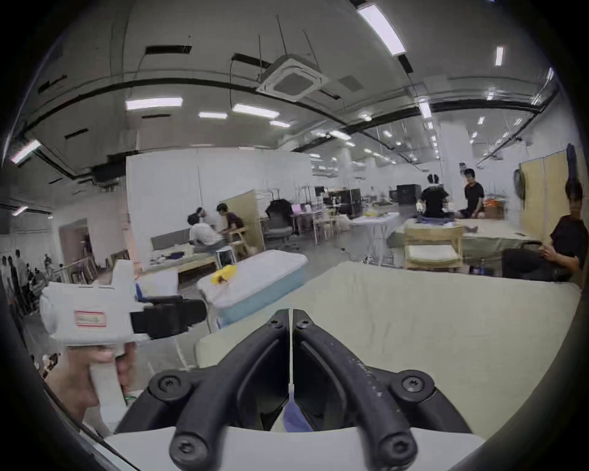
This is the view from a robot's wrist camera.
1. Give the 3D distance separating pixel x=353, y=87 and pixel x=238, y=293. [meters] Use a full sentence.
Between pixel x=353, y=87 and pixel x=238, y=293, the distance is 7.46 m.
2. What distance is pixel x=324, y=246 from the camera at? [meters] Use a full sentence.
Seen from the camera, pixel x=324, y=246 lies at a depth of 3.63 m.
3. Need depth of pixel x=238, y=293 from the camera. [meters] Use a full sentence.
The z-distance from the camera to pixel x=238, y=293 is 0.75 m.
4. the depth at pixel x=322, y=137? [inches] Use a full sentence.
Pixel x=322, y=137 appears at a camera distance of 262 in.
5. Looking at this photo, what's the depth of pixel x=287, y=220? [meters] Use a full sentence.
Looking through the camera, pixel x=287, y=220 is about 3.78 m away.
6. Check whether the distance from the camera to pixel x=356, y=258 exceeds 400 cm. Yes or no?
No
